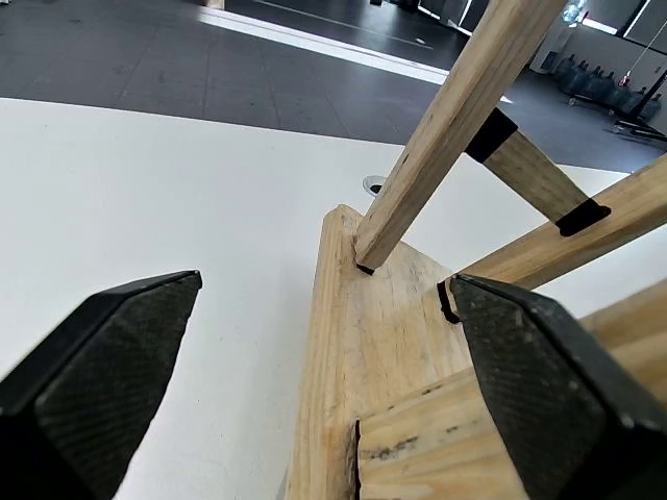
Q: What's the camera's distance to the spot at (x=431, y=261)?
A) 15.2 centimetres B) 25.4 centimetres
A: B
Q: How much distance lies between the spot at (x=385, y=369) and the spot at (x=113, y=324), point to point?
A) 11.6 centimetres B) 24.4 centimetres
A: A
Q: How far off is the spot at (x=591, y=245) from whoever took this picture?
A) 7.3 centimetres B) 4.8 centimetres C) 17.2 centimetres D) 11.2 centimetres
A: C
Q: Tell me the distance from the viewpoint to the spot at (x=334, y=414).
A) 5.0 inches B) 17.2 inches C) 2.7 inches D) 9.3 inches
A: A
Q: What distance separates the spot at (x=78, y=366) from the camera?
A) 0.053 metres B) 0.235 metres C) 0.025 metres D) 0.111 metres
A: A
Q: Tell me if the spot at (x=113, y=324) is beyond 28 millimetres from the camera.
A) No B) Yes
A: B
